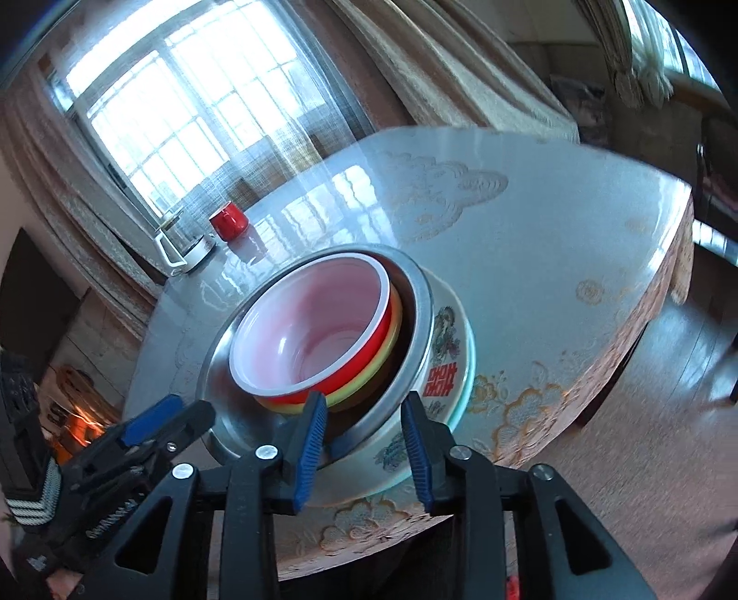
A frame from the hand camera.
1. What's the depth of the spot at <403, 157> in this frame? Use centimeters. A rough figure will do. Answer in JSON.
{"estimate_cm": 53}
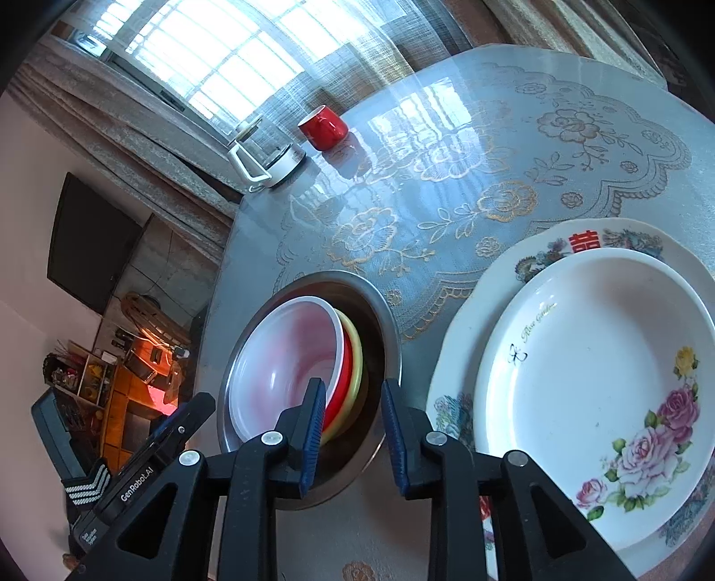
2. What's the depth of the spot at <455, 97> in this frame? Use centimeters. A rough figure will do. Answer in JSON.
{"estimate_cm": 35}
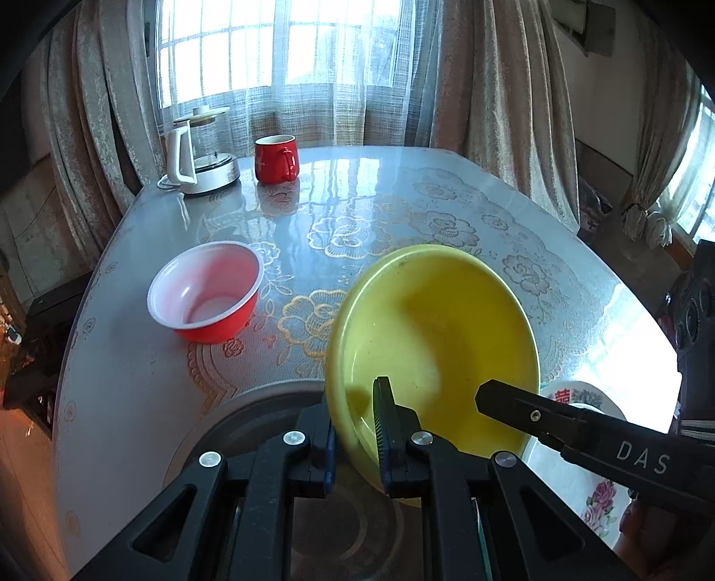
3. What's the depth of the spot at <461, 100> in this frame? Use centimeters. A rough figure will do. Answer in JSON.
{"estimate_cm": 75}
